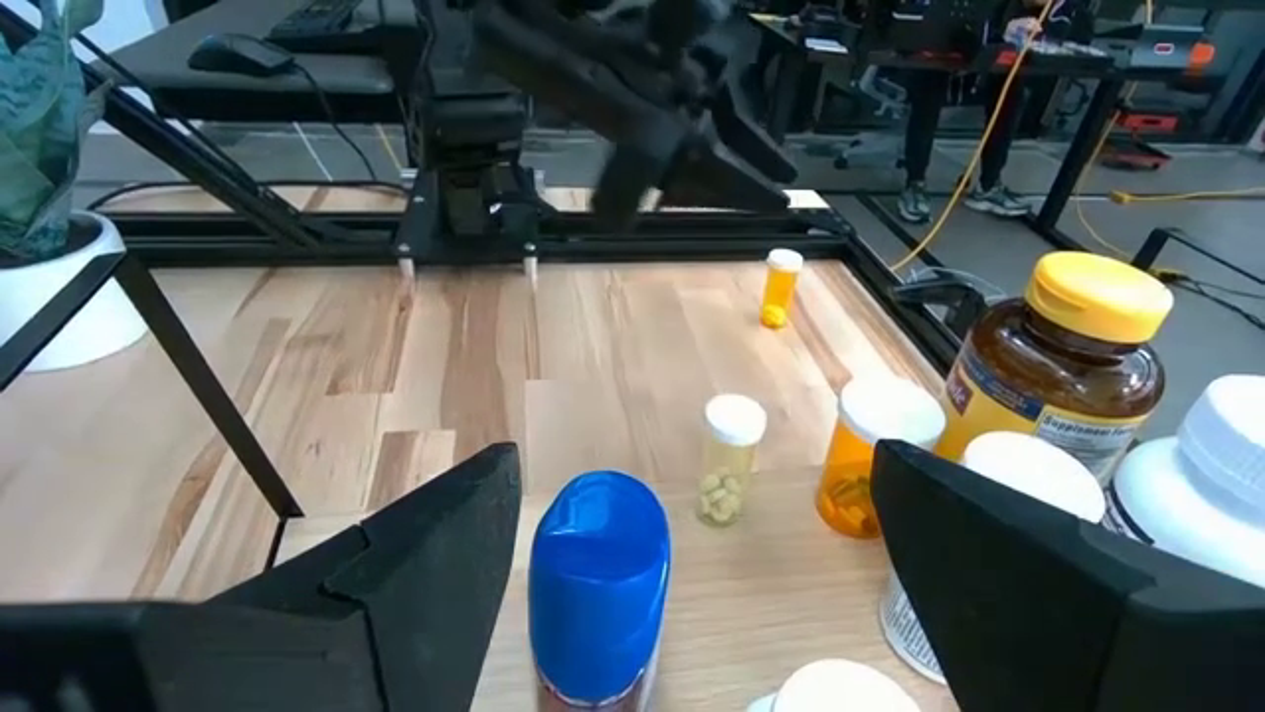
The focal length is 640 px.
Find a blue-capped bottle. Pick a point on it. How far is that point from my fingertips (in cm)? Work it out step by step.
Where the fingertips would meet: at (707, 466), depth ≈ 10.9 cm
Blue-capped bottle: at (599, 584), depth ≈ 17.0 cm
Ahead = object depth - fingertip depth = 17.0 - 10.9 = 6.1 cm
Right of the fingertips ≈ -2.3 cm
Down from the fingertips ≈ 4.2 cm
Distance = √(ahead² + right² + down²) = √(6.1² + (-2.3)² + 4.2²) = 7.8 cm
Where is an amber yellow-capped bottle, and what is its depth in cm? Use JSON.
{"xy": [1060, 374], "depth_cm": 24.4}
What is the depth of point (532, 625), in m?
0.179
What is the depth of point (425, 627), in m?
0.070
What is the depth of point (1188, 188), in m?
3.572
